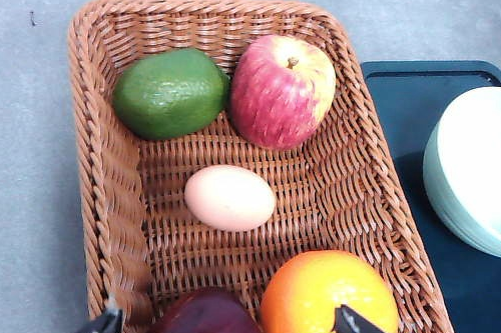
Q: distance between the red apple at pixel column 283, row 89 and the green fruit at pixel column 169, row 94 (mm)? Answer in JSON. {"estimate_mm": 72}
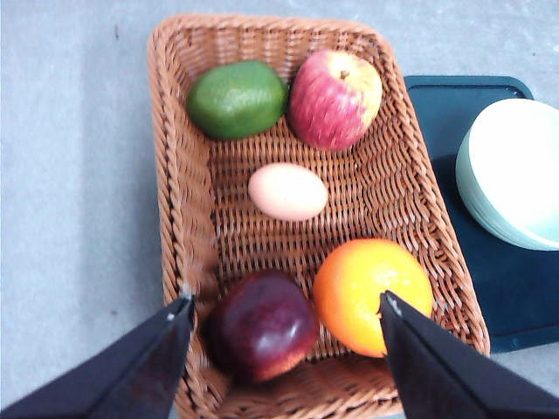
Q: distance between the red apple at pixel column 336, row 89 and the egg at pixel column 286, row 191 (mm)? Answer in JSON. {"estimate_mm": 83}
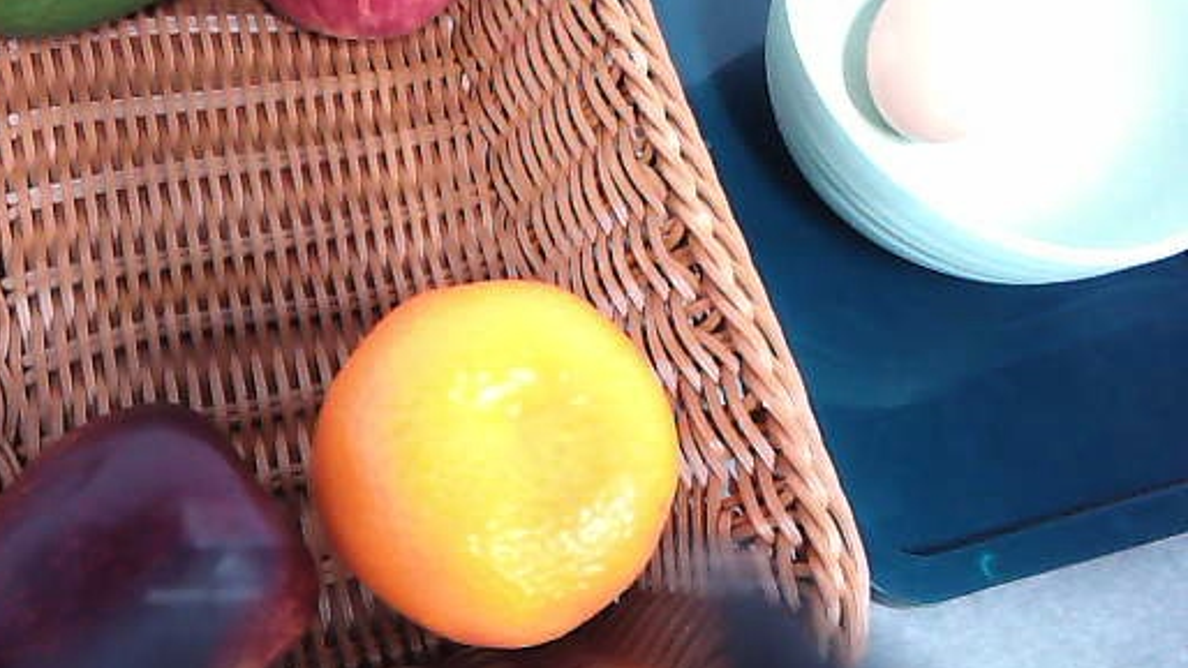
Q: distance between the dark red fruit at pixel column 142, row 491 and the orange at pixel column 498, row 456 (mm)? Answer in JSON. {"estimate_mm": 65}
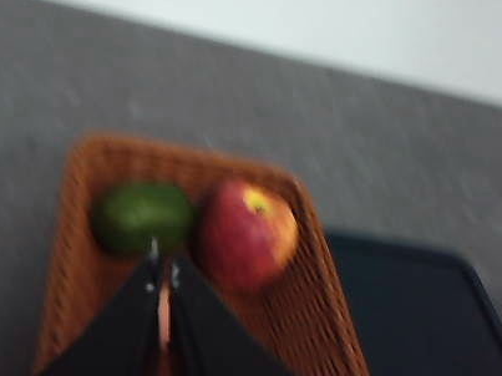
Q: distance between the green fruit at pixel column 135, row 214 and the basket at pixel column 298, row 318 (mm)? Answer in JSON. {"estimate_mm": 136}
